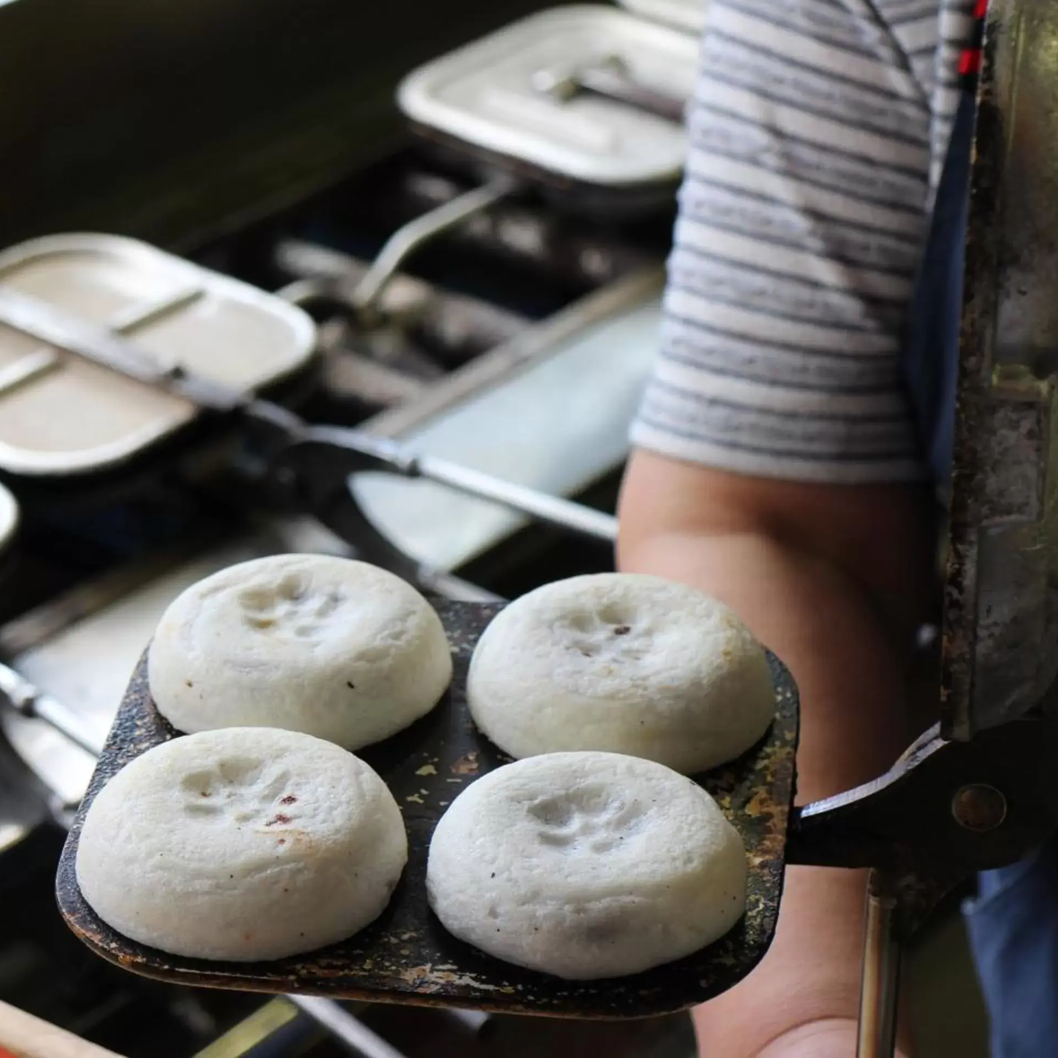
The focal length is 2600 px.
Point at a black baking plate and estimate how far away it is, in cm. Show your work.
Location: (410, 921)
Endpoints: (56, 875), (777, 868)
Apparent size = √((777 - 56)² + (875 - 868)²) = 721 px
True size ≈ 16.9 cm
Depth = focal length × true size / apparent size = 2600 × 16.9 / 721 = 60.9 cm
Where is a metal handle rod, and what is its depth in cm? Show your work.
Location: (518, 498)
Endpoints: (412, 461), (618, 532)
Apparent size = √((618 - 412)² + (532 - 461)²) = 218 px
True size ≈ 7.2 cm
Depth = focal length × true size / apparent size = 2600 × 7.2 / 218 = 85.9 cm
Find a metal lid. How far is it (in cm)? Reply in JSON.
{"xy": [49, 382], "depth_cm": 95.3}
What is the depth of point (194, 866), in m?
0.601
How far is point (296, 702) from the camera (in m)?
0.641
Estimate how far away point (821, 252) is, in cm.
78.9
